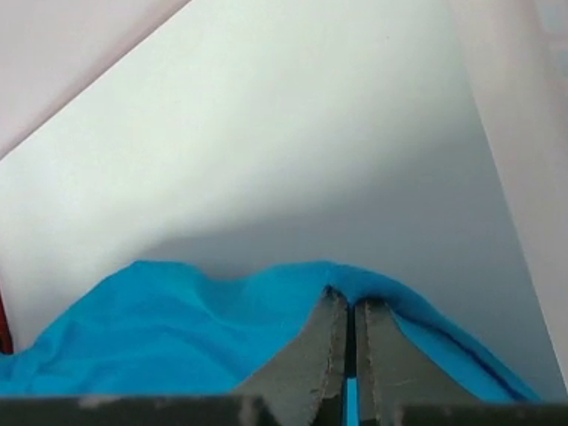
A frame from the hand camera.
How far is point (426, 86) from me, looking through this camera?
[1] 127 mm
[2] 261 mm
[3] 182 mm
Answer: [2]
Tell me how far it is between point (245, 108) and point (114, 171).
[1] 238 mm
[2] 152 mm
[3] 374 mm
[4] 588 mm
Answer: [2]
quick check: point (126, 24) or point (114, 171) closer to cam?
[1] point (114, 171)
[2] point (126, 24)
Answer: [2]
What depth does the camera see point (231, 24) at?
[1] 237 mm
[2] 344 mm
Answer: [2]
